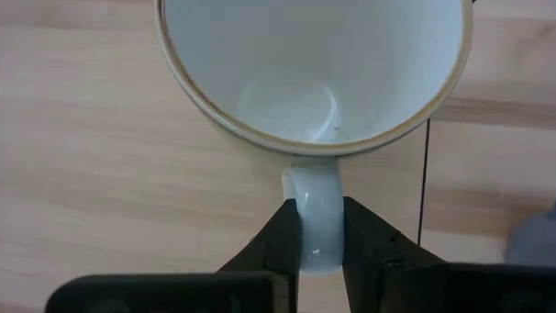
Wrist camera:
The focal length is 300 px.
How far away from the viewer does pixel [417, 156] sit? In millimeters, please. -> 234
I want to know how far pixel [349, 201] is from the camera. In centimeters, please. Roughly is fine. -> 10
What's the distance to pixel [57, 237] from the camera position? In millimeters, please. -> 242
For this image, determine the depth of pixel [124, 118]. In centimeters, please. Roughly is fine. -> 23
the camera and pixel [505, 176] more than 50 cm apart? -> No.
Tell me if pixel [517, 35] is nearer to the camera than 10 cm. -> No.
